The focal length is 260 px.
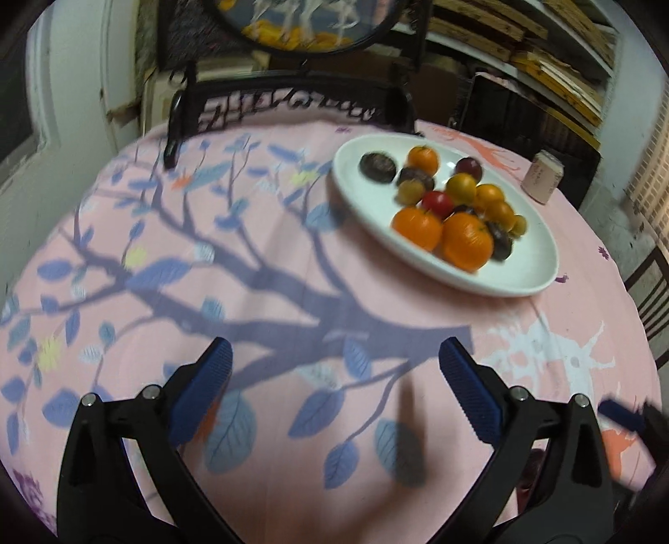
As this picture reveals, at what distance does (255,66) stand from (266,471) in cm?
120.0

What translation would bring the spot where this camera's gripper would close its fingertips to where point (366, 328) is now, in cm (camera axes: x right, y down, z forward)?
(2.0, 0.4, 2.5)

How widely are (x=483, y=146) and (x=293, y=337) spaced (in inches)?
24.20

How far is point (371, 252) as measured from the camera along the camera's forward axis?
0.196 m

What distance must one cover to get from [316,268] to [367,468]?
131 mm

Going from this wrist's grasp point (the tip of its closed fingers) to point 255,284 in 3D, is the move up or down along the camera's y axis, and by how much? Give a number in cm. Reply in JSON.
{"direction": "up", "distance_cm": 2.2}

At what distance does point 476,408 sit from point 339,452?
72mm

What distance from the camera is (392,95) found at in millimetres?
366

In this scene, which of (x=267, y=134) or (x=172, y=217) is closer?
(x=172, y=217)

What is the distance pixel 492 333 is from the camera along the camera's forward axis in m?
0.163

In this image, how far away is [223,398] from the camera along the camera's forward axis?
11.3 cm

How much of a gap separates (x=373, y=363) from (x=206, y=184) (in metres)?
0.230

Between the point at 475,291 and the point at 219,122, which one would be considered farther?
the point at 219,122

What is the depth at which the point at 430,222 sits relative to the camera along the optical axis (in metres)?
0.178

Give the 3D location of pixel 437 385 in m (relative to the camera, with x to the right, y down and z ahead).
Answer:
(0.062, 0.073, 0.135)

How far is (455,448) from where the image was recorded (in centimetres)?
10.8

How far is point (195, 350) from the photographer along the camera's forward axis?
0.128 m

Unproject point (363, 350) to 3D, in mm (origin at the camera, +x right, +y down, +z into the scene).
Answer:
(17, 50, 145)

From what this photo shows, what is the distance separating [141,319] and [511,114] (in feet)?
4.370

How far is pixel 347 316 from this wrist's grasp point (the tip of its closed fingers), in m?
0.028

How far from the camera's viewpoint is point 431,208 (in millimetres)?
214

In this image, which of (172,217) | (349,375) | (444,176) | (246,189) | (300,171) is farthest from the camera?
(444,176)

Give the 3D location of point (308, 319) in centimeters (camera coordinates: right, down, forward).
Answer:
(-1.6, 3.3, 15.1)

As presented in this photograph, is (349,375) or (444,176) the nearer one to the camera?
(349,375)

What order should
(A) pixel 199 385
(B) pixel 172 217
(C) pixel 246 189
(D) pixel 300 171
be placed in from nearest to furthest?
(A) pixel 199 385
(B) pixel 172 217
(C) pixel 246 189
(D) pixel 300 171

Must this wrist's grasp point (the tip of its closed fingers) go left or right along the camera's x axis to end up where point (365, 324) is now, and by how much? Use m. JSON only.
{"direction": "right", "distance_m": 0.019}

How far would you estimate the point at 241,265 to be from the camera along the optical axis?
0.173m
